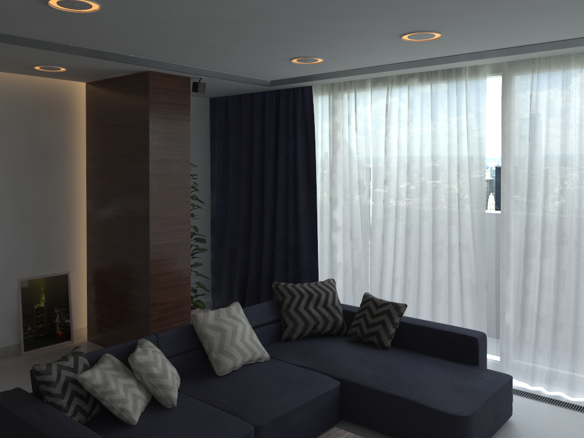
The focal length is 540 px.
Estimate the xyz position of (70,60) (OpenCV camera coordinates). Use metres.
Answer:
(-1.72, -1.23, 4.11)

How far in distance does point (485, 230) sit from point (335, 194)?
4.92ft

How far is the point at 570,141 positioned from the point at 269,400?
2.84 meters

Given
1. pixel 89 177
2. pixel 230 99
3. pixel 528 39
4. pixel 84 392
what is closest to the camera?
pixel 84 392

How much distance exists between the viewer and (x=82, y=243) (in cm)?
548

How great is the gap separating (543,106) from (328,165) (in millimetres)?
2126

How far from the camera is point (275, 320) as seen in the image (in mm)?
4578

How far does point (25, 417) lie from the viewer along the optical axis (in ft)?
8.90

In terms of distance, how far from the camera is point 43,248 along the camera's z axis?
5.18 metres

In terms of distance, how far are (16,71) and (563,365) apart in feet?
16.6

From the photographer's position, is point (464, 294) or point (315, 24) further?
point (464, 294)

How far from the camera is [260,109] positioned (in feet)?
19.6

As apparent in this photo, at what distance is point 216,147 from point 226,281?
1.60 metres

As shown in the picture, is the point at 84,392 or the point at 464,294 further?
the point at 464,294

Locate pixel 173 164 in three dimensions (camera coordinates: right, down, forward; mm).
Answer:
(-1064, -487, 4845)

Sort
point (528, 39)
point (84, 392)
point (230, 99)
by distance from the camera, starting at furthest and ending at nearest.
point (230, 99)
point (528, 39)
point (84, 392)

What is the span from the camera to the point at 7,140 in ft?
15.9

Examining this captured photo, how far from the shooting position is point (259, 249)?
6.16 metres

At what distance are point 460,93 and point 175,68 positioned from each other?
240 centimetres

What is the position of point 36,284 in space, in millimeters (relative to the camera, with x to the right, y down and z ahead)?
(-2403, 611, 5149)

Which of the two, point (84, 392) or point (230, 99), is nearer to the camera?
point (84, 392)

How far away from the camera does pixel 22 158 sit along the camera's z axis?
4950mm

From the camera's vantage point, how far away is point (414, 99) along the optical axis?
485 cm
